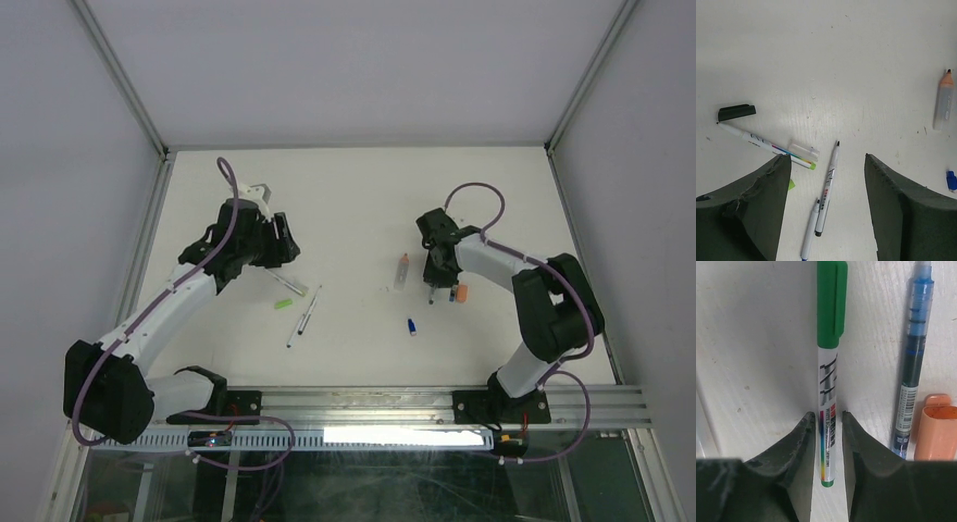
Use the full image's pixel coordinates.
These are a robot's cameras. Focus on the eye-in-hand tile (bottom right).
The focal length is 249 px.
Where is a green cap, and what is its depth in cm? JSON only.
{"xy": [831, 304], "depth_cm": 11.0}
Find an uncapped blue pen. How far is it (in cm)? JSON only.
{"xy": [915, 361], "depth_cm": 12.6}
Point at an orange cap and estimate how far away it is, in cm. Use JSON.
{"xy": [939, 434], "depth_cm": 13.7}
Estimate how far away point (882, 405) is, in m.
0.147
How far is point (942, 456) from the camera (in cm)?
14.4
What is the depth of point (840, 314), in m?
0.114
